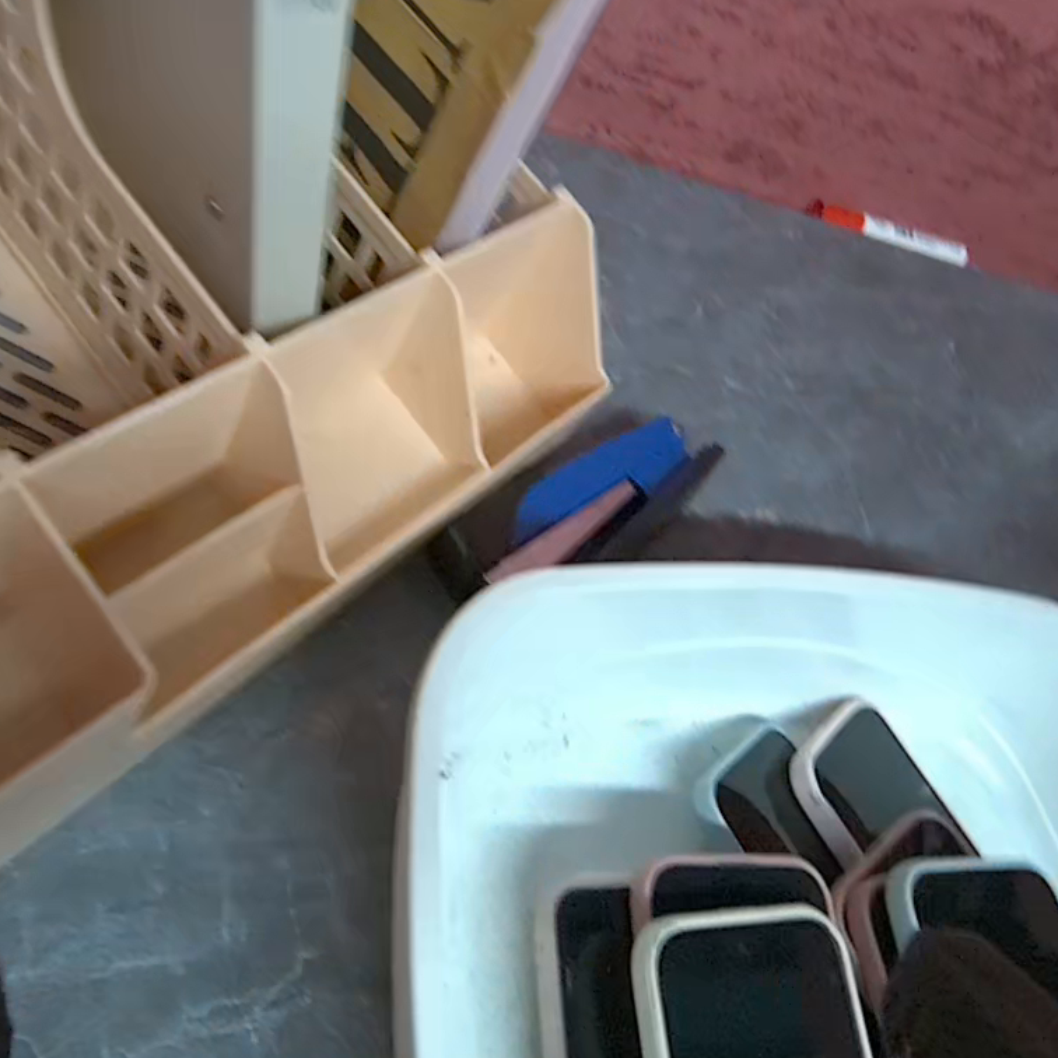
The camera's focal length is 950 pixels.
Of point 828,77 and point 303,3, point 303,3 is higher.
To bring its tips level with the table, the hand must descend 0.225 m.
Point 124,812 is 0.000 m above the table.
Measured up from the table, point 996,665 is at 0.039 m.
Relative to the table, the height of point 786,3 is 0.102 m.
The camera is 0.324 m above the table.
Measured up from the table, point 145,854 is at 0.000 m.
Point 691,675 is 0.017 m above the table.
